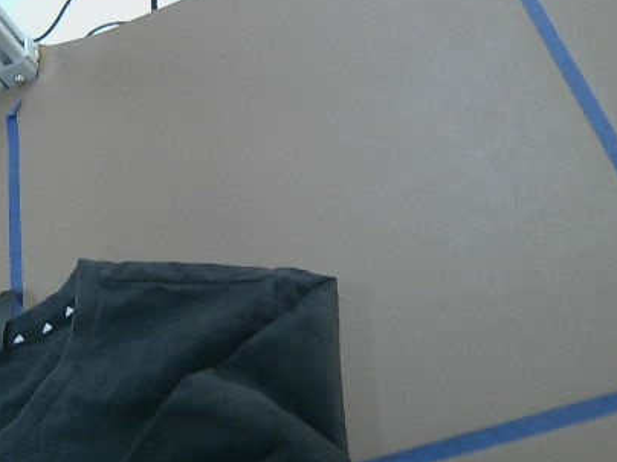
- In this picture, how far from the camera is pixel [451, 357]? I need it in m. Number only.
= 0.40
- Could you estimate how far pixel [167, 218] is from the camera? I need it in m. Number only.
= 0.48
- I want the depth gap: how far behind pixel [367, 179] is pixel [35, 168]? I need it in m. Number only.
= 0.07
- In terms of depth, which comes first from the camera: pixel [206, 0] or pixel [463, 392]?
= pixel [463, 392]
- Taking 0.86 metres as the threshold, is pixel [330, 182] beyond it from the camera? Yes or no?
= no
